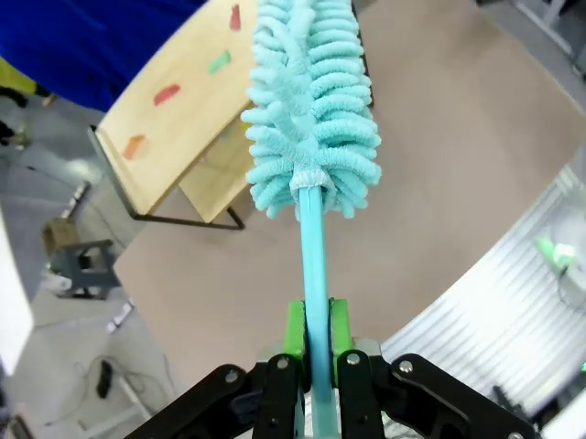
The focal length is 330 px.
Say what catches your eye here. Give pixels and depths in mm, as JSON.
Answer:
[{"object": "teal duster", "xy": [311, 110], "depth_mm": 141}]

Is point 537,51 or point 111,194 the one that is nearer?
point 537,51

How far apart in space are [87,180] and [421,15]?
95.00 inches

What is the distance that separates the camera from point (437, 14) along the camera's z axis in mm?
654

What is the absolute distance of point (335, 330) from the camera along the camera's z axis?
13.4 centimetres

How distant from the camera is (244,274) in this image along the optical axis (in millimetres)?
756

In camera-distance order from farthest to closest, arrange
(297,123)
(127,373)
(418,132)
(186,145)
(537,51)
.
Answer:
(127,373) > (537,51) > (418,132) > (186,145) > (297,123)

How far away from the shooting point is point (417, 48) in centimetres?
66.9

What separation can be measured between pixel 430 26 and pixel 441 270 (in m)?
0.578

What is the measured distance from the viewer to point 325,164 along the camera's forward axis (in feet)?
0.453

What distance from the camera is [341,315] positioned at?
0.142 metres

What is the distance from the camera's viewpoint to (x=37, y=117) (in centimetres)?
251.1

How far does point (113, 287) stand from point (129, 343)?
15.46 inches

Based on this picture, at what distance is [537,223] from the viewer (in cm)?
70.3

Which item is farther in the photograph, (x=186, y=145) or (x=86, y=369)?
(x=86, y=369)

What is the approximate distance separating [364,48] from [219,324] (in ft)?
2.466

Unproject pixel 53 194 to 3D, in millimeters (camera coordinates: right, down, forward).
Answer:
(-2069, -265, 2299)

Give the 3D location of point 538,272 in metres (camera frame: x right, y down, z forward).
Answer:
(0.628, 0.121, 0.694)
